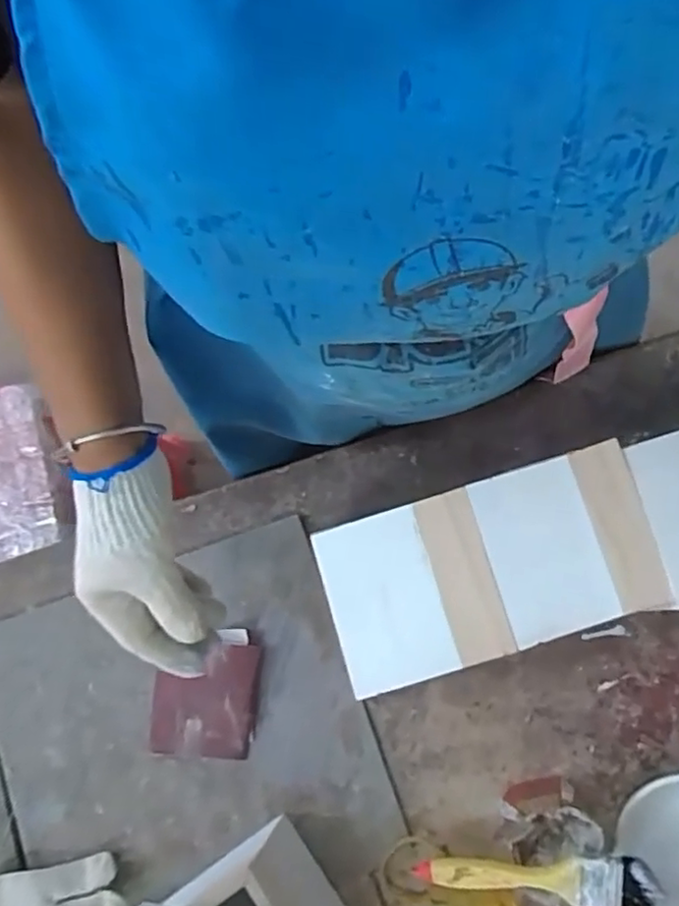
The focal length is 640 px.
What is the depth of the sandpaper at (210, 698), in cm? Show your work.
Endpoints: (222, 630), (222, 759)
Real size ≈ 10.9 cm
Apparent size = 759 - 630 = 129 px
Distance = focal length * real size / apparent size = 640 * 10.9 / 129 = 54.1 cm
